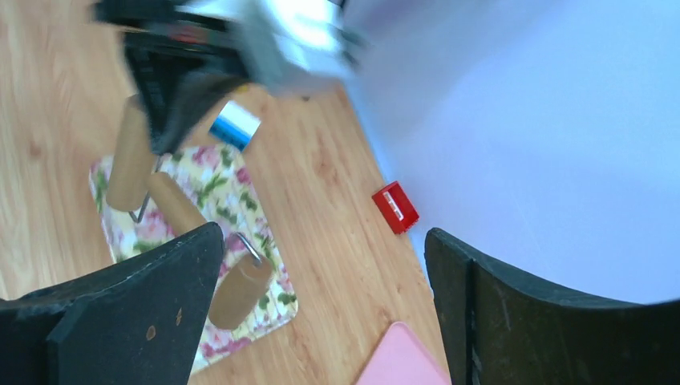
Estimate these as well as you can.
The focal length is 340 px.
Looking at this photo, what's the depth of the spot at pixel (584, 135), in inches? 20.4 in
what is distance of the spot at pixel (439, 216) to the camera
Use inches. 28.4 in
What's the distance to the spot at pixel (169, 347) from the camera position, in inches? 3.9 in
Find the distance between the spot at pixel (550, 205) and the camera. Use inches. 22.3 in
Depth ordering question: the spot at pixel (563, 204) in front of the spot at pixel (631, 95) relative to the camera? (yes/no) no
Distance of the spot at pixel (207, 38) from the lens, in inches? 6.8 in
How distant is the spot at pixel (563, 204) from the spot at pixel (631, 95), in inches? 7.0 in
